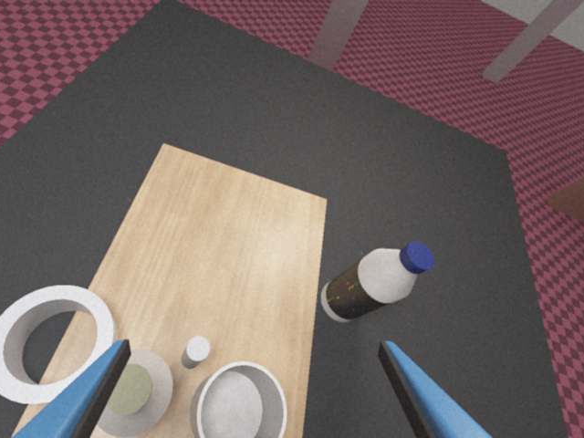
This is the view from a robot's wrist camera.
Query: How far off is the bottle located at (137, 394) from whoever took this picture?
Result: 20.2 cm
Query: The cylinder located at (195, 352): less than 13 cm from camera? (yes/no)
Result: No
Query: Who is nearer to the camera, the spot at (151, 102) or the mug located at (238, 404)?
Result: The mug located at (238, 404)
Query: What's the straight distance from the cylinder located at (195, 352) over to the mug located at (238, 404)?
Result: 10.4 cm
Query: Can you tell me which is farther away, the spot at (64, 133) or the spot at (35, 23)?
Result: The spot at (35, 23)
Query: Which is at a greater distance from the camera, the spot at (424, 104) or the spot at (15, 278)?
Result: The spot at (424, 104)
